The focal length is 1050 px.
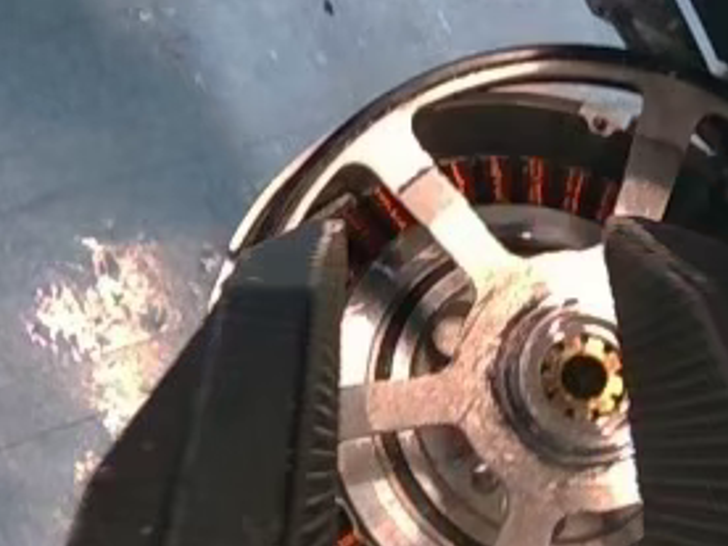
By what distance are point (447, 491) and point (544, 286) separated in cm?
2.3

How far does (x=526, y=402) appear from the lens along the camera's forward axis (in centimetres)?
10.8

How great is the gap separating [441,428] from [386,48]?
10.6cm

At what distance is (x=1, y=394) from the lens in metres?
0.163

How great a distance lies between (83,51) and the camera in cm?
18.7

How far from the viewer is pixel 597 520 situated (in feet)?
0.360

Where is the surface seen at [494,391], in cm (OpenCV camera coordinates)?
(1.3, 1.2, 10.8)

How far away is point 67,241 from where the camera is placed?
174 millimetres

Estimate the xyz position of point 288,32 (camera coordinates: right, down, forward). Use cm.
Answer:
(-1.4, -4.5, 19.6)

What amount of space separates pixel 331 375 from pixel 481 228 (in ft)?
0.123

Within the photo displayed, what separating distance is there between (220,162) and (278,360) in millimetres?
113

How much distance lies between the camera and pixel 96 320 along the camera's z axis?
17.0 centimetres

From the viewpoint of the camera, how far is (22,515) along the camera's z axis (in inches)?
6.20

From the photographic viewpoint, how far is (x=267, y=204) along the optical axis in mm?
122

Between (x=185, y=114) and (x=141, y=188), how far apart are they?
1.7 cm

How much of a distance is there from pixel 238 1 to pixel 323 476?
0.469ft

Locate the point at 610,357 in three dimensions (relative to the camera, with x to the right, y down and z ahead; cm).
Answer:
(2.5, 0.8, 10.8)

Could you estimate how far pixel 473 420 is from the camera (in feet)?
0.355
